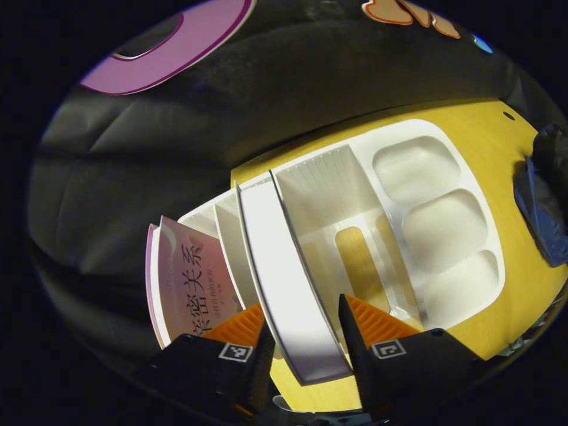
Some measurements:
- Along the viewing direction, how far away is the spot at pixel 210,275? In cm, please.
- 18.0 cm
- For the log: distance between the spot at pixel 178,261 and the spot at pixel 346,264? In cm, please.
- 24.5 cm
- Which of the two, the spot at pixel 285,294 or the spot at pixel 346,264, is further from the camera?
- the spot at pixel 346,264
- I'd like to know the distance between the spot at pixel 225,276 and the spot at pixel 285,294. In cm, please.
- 12.5 cm
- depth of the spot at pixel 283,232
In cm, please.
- 11.7 cm
